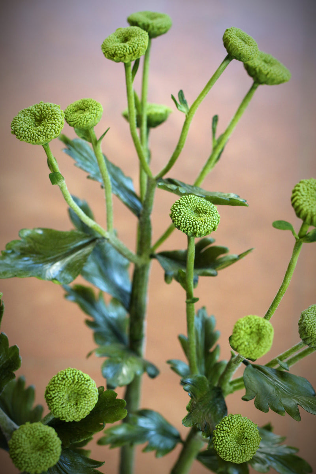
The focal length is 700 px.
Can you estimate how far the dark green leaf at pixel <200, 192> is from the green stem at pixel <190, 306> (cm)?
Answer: As the crow flies, the green stem at pixel <190, 306> to the dark green leaf at pixel <200, 192> is 2.9 cm.
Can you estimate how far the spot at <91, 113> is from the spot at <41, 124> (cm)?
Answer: As the crow flies, the spot at <41, 124> to the spot at <91, 113> is 1.5 cm.
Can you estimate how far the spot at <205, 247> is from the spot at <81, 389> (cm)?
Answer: As the crow flies, the spot at <81, 389> to the spot at <205, 247> is 6.3 cm.
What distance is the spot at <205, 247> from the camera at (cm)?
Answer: The camera depth at the spot at <205, 247> is 19.9 cm.
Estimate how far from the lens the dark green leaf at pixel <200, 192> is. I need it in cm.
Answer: The dark green leaf at pixel <200, 192> is at a depth of 17.9 cm.
